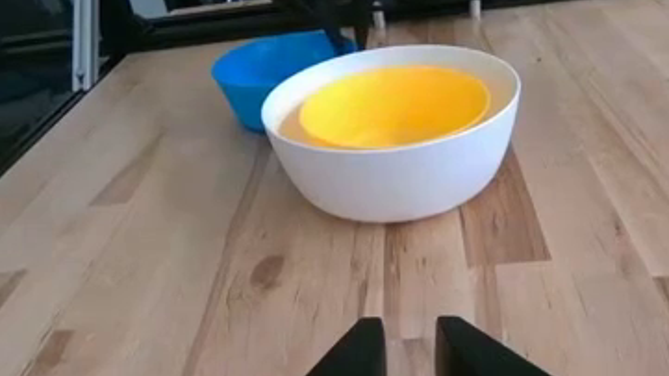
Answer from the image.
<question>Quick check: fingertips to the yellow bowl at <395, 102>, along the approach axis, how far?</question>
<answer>32.7 centimeters.</answer>
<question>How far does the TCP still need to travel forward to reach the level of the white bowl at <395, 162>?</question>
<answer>20.8 centimeters.</answer>
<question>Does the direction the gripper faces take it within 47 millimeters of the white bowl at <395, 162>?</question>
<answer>Yes.</answer>
